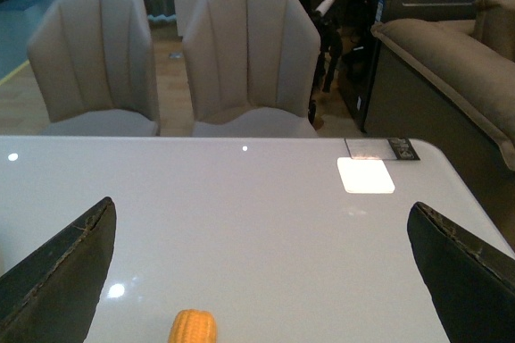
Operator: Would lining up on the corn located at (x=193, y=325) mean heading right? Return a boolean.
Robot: False
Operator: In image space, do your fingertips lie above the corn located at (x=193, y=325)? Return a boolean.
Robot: True
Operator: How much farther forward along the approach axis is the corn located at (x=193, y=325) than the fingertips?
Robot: 14.5 cm
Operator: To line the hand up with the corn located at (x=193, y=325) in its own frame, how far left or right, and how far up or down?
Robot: 5.0 cm to the left / 29.3 cm down
